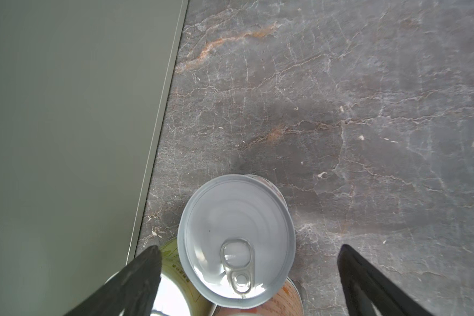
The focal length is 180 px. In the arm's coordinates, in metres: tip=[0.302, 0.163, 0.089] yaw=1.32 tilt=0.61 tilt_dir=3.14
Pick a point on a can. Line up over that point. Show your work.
Can: pixel (236, 233)
Going straight down, the gripper lands at: (252, 245)
Offset right in the picture ≈ -0.011 m
Offset up in the picture ≈ 0.006 m
Picture right, in the arm's axes = (cos(yaw), sin(yaw)) = (cos(1.32), sin(1.32)) = (0.248, 0.969)
Picture up, in the arm's axes = (-sin(yaw), cos(yaw)) = (-0.969, 0.248)
Move = offset right * picture right + offset up * picture up = -0.011 * (0.248, 0.969) + 0.006 * (-0.969, 0.248) = (-0.009, -0.009) m
Goal = tip + move = (0.302, 0.163) + (-0.009, -0.009) = (0.293, 0.154) m
Length of the move = sqrt((-0.009)^2 + (-0.009)^2) = 0.013 m
Lined up to begin with (within 0.02 m)? 0.013 < 0.02, so yes
